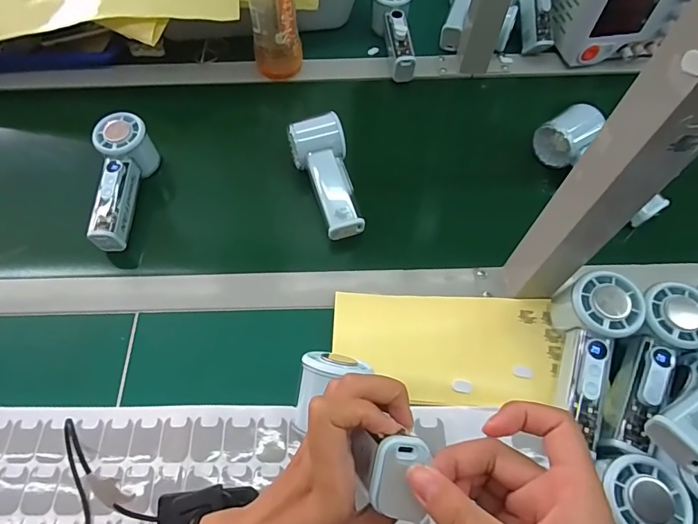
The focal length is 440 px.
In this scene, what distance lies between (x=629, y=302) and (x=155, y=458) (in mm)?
414

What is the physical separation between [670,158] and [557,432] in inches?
7.03

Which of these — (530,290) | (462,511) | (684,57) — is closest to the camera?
(462,511)

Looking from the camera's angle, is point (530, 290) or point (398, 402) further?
point (530, 290)

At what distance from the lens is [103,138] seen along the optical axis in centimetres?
47.0

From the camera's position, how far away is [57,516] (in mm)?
334

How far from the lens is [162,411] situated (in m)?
0.37

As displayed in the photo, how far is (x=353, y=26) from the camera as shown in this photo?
0.66 meters

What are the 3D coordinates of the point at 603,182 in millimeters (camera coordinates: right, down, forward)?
(168, -53, 300)

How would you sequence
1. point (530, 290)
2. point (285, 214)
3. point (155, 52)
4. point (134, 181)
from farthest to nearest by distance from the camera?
point (285, 214)
point (155, 52)
point (134, 181)
point (530, 290)

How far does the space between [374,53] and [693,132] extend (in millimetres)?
470

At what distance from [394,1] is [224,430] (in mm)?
579

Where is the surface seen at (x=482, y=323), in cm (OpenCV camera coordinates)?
(12.7, 5.9, 42.9)

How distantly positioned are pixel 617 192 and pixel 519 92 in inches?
22.81

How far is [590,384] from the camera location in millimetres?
368

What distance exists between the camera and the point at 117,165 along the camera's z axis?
1.540ft

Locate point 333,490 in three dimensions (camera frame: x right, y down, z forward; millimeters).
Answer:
(-8, 113, 219)

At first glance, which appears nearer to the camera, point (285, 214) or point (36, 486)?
point (36, 486)

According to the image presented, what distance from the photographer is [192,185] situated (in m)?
1.10

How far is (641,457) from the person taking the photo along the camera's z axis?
1.094 ft

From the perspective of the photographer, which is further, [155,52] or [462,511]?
[155,52]

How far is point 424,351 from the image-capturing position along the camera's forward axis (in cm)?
41.8
